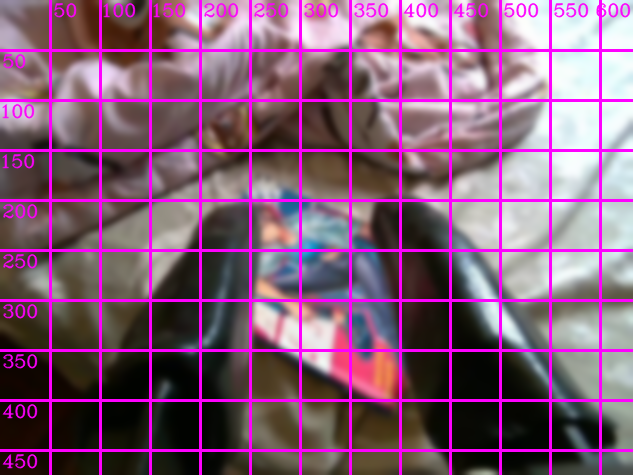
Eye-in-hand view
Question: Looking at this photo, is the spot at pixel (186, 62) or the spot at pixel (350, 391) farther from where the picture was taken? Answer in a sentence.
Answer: Of the spot at pixel (186, 62) and the spot at pixel (350, 391), the more remote from the camera is the spot at pixel (186, 62).

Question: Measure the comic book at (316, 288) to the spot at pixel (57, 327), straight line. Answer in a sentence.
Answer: The distance separating the comic book at (316, 288) and the spot at pixel (57, 327) is roughly 24.2 cm.

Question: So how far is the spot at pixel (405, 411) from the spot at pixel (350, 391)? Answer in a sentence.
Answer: Measured in 3D, the distance from the spot at pixel (405, 411) to the spot at pixel (350, 391) is 4.6 cm.

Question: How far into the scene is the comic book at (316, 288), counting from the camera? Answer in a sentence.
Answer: Along the camera's viewing axis, the comic book at (316, 288) is 34.6 cm out.

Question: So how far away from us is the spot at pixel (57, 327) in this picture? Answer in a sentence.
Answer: Relative to the camera, the spot at pixel (57, 327) sits at a depth of 36.0 cm.

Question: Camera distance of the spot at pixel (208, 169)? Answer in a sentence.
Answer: The camera is separated from the spot at pixel (208, 169) by 42.8 cm.

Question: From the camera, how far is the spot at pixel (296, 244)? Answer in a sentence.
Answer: From where the picture was taken, the spot at pixel (296, 244) is about 37.5 cm away.

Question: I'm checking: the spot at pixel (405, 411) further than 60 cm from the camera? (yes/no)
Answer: No

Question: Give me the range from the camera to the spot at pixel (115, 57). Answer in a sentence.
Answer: In camera coordinates, the spot at pixel (115, 57) has a depth of 47.4 cm.

